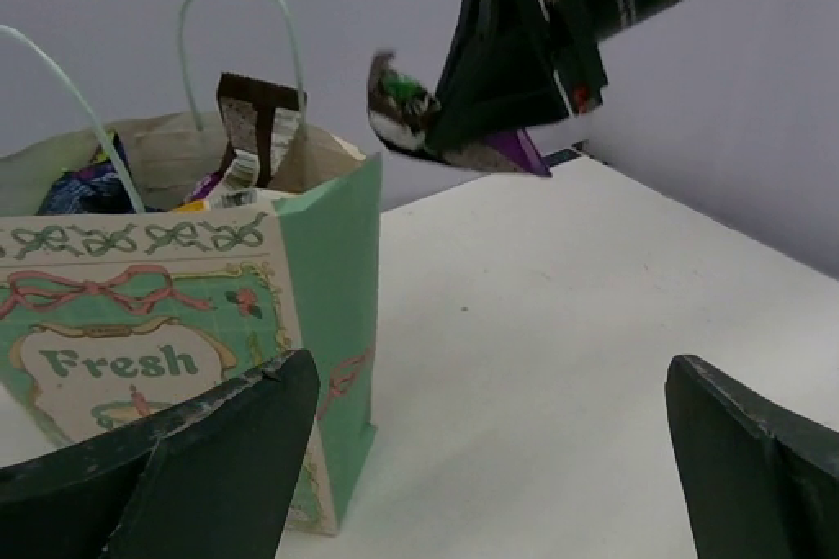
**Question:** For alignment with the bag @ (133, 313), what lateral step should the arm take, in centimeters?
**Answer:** left by 21.0 centimeters

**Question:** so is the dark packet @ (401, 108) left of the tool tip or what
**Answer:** yes

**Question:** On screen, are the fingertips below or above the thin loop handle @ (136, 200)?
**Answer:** below

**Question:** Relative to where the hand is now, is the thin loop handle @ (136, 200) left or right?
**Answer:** left

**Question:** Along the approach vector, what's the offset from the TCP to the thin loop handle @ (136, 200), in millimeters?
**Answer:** about 159 millimeters

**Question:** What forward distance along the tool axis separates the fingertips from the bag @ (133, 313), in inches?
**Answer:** about 5.4 inches

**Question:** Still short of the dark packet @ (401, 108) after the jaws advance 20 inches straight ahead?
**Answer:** no

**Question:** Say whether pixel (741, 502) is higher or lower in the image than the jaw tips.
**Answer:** lower

